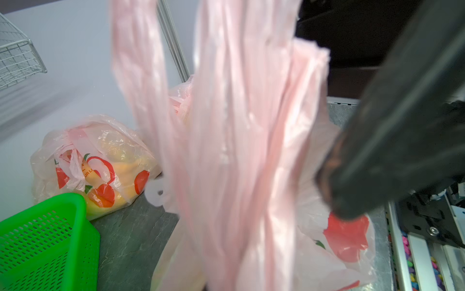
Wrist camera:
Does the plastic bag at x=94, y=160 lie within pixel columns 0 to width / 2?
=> Yes.
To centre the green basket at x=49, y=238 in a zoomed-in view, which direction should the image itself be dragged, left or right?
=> Right.
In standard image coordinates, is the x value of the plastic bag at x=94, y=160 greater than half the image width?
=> No.
